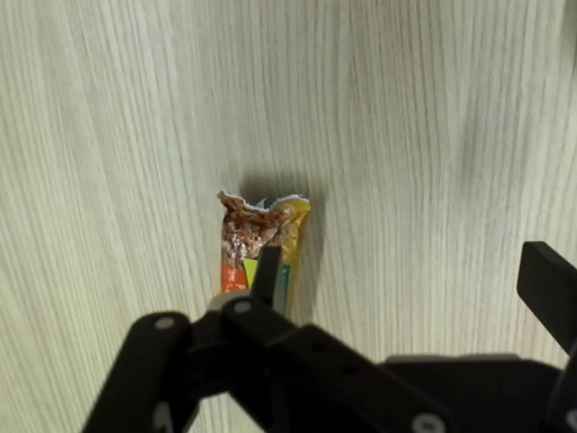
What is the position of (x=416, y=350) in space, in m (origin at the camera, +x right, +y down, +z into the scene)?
(0.076, 0.079, 0.255)

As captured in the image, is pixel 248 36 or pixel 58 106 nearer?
pixel 248 36

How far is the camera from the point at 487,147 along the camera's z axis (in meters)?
0.207

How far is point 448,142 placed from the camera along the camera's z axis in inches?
8.29

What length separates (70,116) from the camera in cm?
25.4

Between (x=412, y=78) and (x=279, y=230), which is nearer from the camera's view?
(x=412, y=78)

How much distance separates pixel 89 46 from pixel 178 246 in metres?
0.118

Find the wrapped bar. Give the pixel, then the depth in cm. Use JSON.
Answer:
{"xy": [251, 231], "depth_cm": 22.7}

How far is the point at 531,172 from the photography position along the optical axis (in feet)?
0.676

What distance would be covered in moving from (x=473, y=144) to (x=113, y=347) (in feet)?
0.865

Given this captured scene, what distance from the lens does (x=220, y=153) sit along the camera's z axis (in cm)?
24.0

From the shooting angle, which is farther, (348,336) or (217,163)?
(348,336)

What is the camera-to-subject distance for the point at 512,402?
3.11 inches

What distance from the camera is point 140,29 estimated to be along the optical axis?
227mm

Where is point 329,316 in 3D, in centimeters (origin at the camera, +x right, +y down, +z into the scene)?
(2.4, 5.9, 26.1)

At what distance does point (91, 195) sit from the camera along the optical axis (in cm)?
26.9

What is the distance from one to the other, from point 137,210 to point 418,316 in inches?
6.89

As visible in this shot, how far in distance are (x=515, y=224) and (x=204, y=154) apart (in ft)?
0.550
